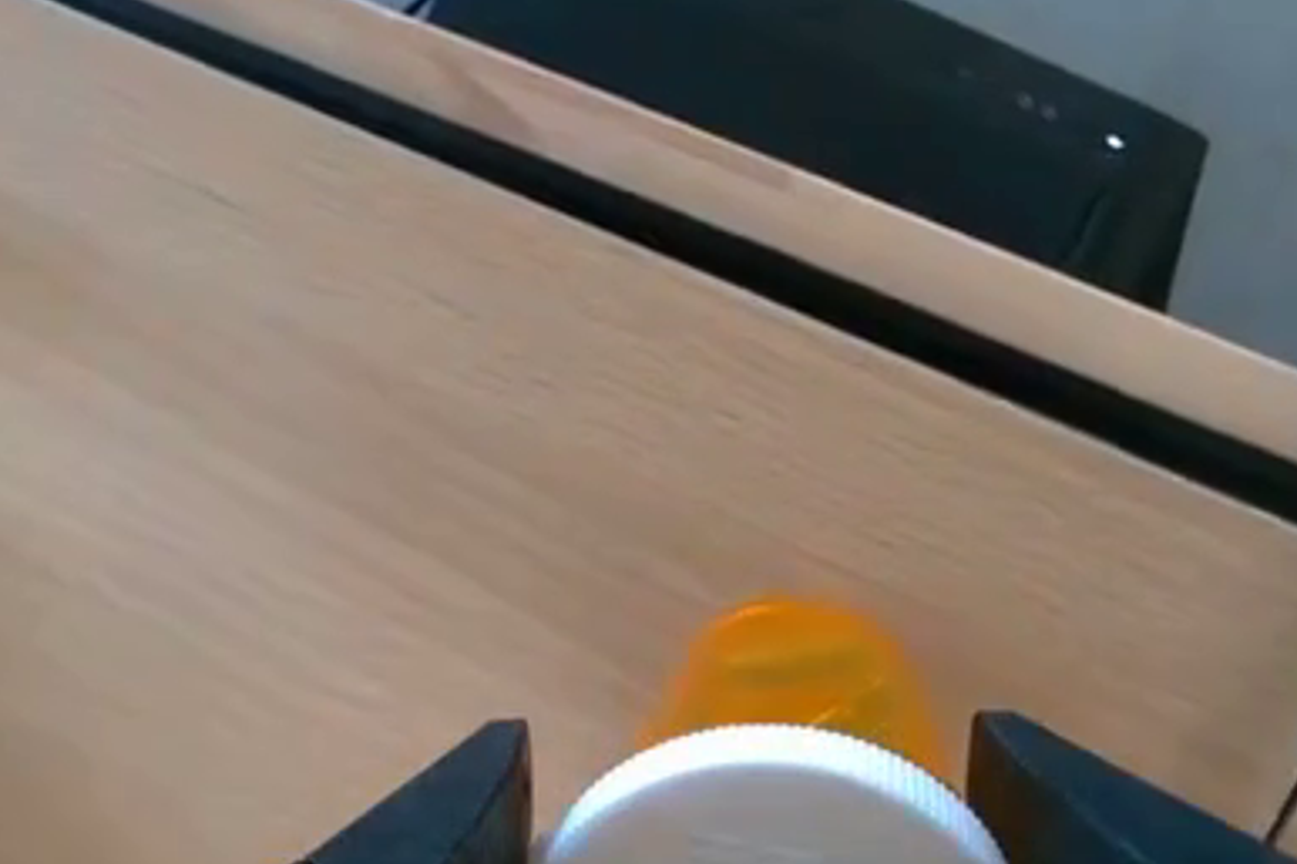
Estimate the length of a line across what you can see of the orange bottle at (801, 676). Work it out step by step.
Actual size: about 3.6 cm
Edge pixels: (681, 668), (923, 685)
Size in pixels = sqrt((923 - 681)^2 + (685 - 668)^2) = 243 px
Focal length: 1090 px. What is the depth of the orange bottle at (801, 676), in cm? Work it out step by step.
Depth = focal length * actual size / size in pixels = 1090 * 3.6 / 243 = 16.1 cm
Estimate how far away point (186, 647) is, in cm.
18.3
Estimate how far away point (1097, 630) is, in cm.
15.8
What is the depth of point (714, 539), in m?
0.166
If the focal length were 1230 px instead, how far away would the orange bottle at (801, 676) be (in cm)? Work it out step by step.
Depth = focal length * actual size / size in pixels = 1230 * 3.6 / 243 = 18.2 cm
